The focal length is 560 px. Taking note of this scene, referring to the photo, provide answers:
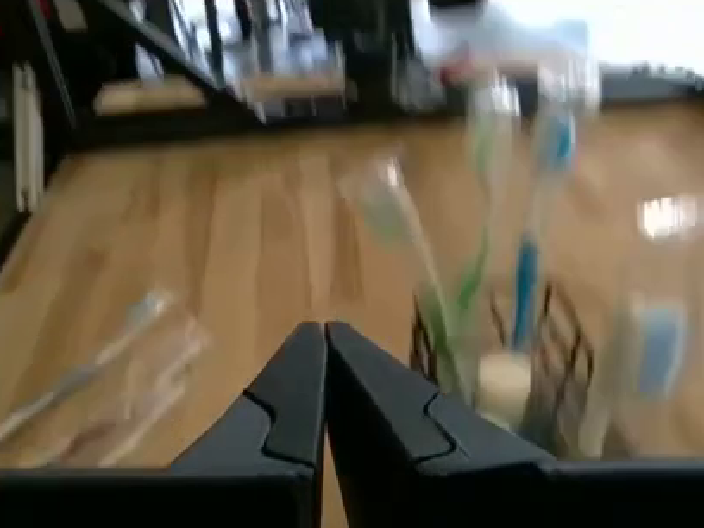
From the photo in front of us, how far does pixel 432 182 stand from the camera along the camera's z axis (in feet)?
1.82

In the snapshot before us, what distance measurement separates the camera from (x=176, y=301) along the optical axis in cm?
43.0

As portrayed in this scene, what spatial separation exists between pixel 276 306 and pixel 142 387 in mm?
115

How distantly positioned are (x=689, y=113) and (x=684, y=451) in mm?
438

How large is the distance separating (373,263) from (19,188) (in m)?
0.37

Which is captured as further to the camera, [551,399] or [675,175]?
[675,175]

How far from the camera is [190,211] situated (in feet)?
1.72

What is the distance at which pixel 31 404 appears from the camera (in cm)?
35.4

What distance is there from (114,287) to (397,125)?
359mm

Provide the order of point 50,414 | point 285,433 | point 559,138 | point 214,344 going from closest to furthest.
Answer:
point 285,433 → point 559,138 → point 50,414 → point 214,344

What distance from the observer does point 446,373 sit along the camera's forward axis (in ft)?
0.88

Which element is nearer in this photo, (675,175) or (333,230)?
(333,230)

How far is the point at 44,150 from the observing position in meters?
0.57

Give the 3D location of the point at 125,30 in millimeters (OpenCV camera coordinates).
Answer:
(-228, -236, 538)

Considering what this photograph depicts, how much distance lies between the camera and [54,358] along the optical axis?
386 mm

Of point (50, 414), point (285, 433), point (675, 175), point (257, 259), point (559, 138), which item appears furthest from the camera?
point (675, 175)

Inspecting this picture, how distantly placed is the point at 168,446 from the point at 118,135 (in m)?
0.41

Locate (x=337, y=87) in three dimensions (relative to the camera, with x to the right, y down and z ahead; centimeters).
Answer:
(-1.9, -21.2, 67.5)

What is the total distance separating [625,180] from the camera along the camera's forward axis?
0.55 meters

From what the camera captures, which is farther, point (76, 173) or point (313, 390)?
point (76, 173)

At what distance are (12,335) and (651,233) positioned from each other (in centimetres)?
51.5

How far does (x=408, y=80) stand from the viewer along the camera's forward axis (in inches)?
25.01

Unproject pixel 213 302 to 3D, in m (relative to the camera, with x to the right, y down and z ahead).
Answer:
(-0.109, 0.030, 0.431)
